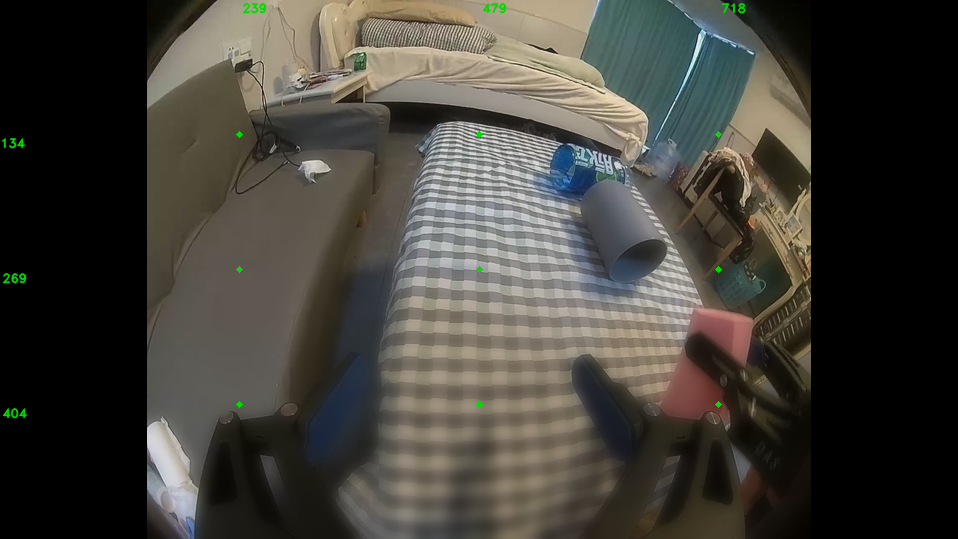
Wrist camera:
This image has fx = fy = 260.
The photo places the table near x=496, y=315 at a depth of 192 mm.
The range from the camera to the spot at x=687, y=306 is 245 mm.
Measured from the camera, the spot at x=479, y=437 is 140 mm away.
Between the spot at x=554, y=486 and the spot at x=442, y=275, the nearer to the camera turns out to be the spot at x=554, y=486.
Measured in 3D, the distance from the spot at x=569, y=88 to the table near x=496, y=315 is 1581 mm.
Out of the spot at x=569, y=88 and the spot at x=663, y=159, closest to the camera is the spot at x=569, y=88.
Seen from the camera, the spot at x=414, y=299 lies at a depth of 187 mm.
